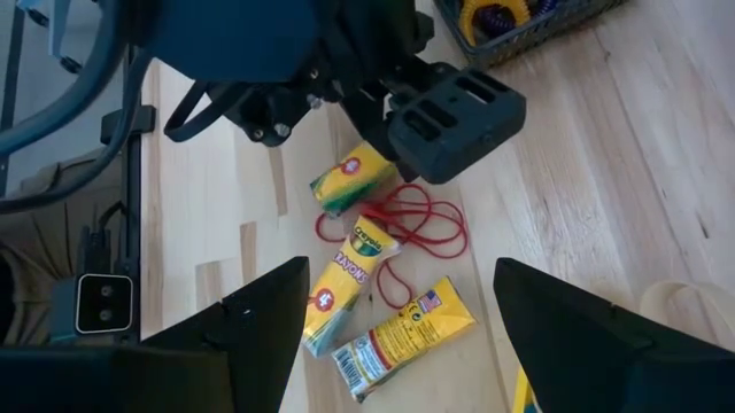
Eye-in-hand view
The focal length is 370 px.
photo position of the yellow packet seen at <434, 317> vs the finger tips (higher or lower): Lower
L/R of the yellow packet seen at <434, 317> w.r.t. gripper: Right
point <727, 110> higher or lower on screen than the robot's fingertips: Higher
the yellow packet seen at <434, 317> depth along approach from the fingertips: 9.8 cm
